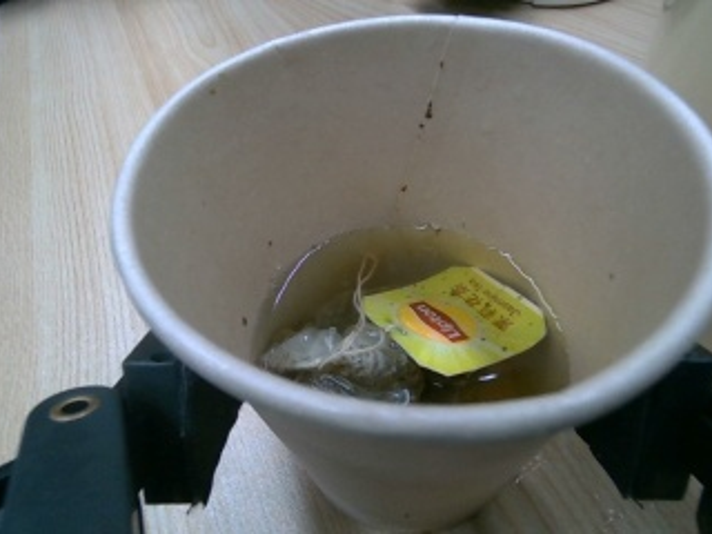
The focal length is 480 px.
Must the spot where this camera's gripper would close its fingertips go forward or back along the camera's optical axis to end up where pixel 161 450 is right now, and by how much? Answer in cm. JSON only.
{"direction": "back", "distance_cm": 4.2}

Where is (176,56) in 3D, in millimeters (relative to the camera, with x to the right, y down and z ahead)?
(-104, -122, 278)

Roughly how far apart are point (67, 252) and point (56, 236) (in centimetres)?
1.2

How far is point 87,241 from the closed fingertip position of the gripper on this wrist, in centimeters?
13.0

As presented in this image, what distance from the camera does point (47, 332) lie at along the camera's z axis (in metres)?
0.154

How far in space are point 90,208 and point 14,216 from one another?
3.3 centimetres

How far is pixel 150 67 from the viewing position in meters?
0.272

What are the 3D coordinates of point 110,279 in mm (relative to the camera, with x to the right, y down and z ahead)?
(-86, 4, 167)

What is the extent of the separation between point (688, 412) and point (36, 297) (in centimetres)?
18.5

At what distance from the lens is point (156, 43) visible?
0.294 m

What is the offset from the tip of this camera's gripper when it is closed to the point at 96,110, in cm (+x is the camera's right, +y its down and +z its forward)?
(-14.1, -9.0, 13.4)

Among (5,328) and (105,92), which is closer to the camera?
(5,328)

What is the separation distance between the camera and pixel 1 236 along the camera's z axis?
0.616 ft

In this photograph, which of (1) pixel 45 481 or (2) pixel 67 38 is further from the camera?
(2) pixel 67 38

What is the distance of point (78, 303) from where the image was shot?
0.528 feet

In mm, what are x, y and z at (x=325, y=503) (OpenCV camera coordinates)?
(-7, 55, 112)

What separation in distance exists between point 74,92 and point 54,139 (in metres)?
0.046

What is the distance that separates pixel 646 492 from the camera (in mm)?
71

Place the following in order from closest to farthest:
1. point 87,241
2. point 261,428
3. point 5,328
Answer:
point 261,428 < point 5,328 < point 87,241

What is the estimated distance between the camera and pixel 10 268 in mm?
176

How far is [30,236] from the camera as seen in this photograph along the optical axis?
0.186 m

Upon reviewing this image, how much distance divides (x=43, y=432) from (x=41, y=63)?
0.315 metres

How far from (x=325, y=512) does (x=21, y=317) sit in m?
0.123

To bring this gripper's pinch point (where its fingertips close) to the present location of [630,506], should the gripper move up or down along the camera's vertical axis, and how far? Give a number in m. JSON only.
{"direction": "down", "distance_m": 0.043}

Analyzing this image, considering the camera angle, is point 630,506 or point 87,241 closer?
point 630,506

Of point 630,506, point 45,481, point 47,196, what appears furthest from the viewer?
point 47,196

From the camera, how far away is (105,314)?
0.514 feet
